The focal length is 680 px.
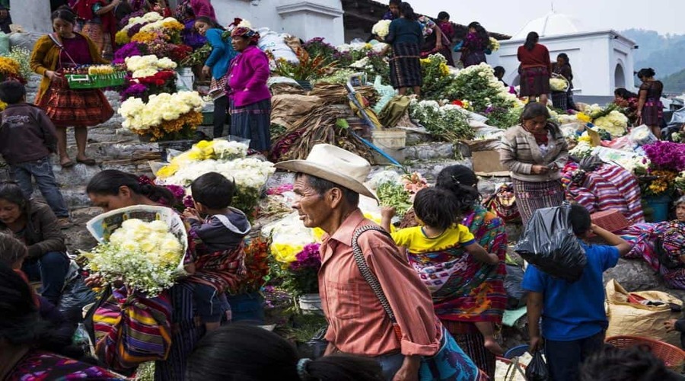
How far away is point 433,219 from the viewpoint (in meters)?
3.78

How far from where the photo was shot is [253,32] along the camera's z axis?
7.89 meters

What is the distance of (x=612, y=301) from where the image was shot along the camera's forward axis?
5594 mm

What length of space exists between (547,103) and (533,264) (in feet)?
38.7

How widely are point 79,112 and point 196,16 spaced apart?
587 centimetres

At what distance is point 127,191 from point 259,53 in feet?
14.7

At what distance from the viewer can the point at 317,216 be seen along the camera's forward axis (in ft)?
9.00

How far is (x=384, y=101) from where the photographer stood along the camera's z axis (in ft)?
33.9

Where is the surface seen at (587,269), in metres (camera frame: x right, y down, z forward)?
(1.40, 0.45, 3.91)

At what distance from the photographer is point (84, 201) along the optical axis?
692cm

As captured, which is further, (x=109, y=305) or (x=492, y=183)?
(x=492, y=183)

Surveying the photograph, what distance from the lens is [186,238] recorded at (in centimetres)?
324

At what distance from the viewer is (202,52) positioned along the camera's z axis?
11.2 meters

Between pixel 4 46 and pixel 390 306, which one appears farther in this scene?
pixel 4 46

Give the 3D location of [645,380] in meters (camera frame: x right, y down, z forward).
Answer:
(0.83, 0.52, 1.86)

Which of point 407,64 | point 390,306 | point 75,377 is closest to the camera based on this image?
point 75,377

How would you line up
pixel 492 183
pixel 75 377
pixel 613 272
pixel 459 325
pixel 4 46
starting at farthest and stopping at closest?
pixel 4 46 > pixel 492 183 > pixel 613 272 > pixel 459 325 > pixel 75 377

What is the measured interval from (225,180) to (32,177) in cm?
409

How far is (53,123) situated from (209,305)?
4.64 m

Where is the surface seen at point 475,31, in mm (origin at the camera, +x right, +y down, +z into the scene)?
(3366, -4022, 17297)

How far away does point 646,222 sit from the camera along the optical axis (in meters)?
7.77

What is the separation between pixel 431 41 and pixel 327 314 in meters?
14.4

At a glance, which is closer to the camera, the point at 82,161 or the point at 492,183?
the point at 82,161
